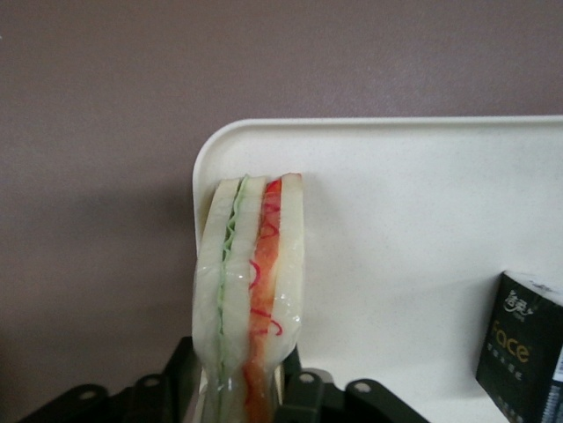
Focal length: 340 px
Compute the depth of pixel column 222, row 377 in camera coordinates. Answer: 12.4 cm
At what distance from the camera does pixel column 69, row 88 appear? Answer: 19.4 cm
Guess how far pixel column 324, row 156 is from the lens. Answer: 19.6 cm
How distant is pixel column 478, row 59 from pixel column 310, row 232? Answer: 13.4 cm
Looking at this photo, what's the depth of pixel column 310, row 232? Answer: 20.3 cm
What depth would a depth sensor at the camera report for pixel column 478, row 59? Answer: 18.8 cm
